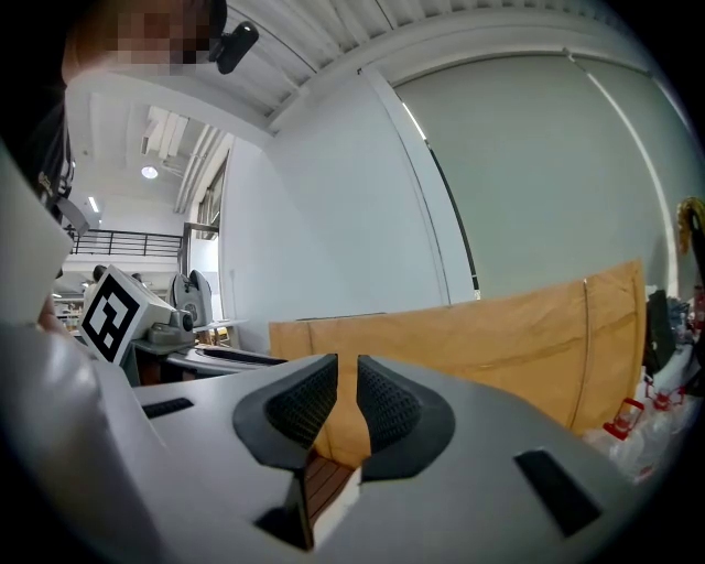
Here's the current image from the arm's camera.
(1) How far is the cardboard at (496, 332) from where the picture was taken (cm)?
Solution: Around 43 cm
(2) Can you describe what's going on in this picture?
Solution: A fisheye view looks out past a gray gripper with two black textured fingers in a bright, white-walled indoor space. A long tan-brown sheet or panel stands in front, with a big grayish-green covering on the wall behind it. Part of a person shows at the upper left, and some clear plastic items with red parts sit at the right edge.
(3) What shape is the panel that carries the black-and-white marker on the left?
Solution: It's a flat square, seen tilted at an angle.
(4) Let me know how far beyond the spot at (283, 269) the spot at (229, 170) sits along the viewing direction. (in cm)
Solution: Around 76 cm
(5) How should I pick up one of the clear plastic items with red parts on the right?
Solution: Grip it gently and lift slowly, since the clear plastic could get squashed and other things are crowded close by.
